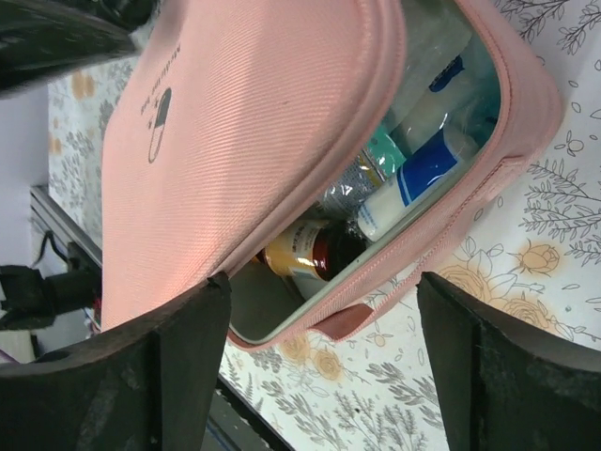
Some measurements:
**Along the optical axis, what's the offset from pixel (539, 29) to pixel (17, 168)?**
Pixel (17, 168) is farther by 59.5 centimeters.

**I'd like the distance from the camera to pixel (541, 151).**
I'd estimate 21.0 centimeters.

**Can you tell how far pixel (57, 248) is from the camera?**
Around 77.2 centimeters.

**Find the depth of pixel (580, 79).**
I'd estimate 20.0 centimeters.

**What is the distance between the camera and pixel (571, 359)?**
Roughly 6.5 centimeters from the viewpoint.

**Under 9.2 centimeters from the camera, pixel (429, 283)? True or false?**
False

